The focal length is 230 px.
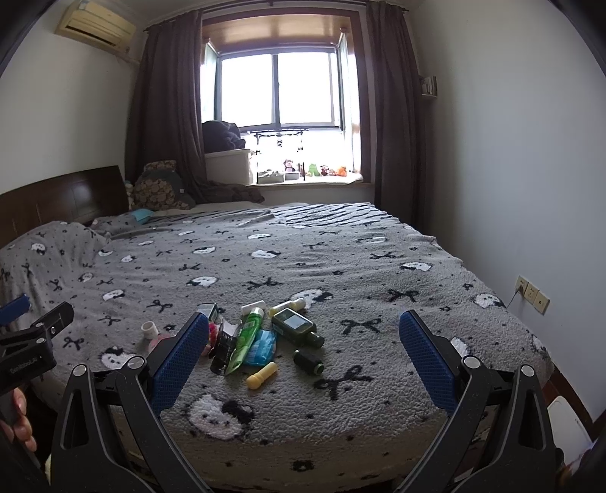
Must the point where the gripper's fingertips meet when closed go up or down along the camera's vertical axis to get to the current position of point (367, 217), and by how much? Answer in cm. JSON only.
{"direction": "up", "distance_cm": 19.8}

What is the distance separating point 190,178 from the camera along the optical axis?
1.687 meters

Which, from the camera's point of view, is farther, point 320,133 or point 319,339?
point 320,133

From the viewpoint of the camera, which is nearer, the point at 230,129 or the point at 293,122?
the point at 230,129

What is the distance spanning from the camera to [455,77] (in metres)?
1.064

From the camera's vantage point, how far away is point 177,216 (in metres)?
1.489

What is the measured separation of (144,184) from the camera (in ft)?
5.041

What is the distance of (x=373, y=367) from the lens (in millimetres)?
322

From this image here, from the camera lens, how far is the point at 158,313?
47.6cm

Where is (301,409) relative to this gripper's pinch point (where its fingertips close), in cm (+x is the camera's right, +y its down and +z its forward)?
(-0.3, 18.0, 13.4)

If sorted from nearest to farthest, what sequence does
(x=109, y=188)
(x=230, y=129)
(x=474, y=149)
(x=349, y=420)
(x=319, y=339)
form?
(x=349, y=420) < (x=319, y=339) < (x=474, y=149) < (x=109, y=188) < (x=230, y=129)

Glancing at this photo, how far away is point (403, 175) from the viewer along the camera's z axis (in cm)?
165.4

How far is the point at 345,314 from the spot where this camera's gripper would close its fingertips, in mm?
359

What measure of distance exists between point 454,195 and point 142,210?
226.5 centimetres

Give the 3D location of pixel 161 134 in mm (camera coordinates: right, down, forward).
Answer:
(-1193, -969, 1543)

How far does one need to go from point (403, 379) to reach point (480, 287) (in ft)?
1.278

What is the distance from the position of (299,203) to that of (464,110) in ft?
4.725

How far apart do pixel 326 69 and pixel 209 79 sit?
52.24 inches

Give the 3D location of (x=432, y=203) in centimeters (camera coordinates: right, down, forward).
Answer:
(109.6, -38.5, 172.2)

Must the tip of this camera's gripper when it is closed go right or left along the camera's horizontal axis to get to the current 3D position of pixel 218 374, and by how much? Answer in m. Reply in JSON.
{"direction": "left", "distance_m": 0.136}

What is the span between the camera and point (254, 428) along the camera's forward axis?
236 millimetres

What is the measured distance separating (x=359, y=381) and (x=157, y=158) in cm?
209.9

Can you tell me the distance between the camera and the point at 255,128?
7.427ft

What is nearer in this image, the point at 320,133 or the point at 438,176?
the point at 438,176

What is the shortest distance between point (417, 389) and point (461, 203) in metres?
1.547

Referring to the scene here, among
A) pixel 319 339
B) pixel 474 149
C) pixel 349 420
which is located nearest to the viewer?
pixel 349 420

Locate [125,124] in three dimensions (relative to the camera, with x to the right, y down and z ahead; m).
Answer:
(-1.587, -1.119, 1.410)
